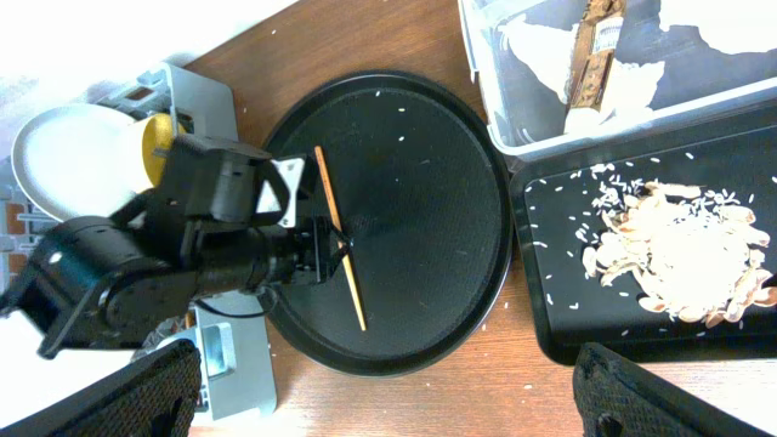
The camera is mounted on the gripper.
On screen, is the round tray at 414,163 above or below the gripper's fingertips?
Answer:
above
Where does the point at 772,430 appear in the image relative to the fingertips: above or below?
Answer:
below
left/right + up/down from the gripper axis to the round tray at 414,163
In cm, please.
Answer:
right by 3.2, then down by 6.2
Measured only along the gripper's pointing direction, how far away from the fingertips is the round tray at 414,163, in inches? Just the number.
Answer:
14.7
